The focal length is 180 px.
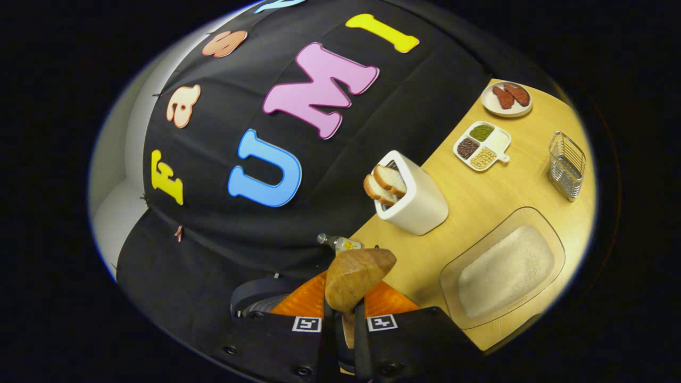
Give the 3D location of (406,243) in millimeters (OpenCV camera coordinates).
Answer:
(201, 170, 488)

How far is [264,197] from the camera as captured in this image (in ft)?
2.11

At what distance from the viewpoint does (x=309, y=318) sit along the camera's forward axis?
0.207 ft

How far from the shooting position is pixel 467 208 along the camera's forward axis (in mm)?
345

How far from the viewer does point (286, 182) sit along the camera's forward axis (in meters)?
0.63

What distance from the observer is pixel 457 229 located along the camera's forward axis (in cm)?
35.1

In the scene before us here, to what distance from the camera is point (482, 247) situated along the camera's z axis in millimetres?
266

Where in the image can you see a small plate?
[506, 98]

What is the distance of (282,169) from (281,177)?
0.04m

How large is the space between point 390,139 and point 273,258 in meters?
0.84

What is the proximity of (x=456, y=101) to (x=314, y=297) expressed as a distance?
2.758ft

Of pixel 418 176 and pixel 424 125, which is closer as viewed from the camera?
pixel 418 176

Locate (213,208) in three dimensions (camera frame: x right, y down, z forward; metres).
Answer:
(-0.601, 0.071, 0.632)

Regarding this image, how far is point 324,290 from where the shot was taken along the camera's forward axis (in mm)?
98

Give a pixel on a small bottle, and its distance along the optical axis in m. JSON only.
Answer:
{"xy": [340, 243], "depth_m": 0.589}

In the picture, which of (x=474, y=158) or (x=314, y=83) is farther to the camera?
(x=314, y=83)

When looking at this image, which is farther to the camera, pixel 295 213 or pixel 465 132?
pixel 295 213

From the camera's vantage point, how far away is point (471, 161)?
1.191 feet

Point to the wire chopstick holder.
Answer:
(566, 165)

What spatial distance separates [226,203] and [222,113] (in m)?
0.44

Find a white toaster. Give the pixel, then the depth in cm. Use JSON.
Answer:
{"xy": [415, 194], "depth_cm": 32.9}
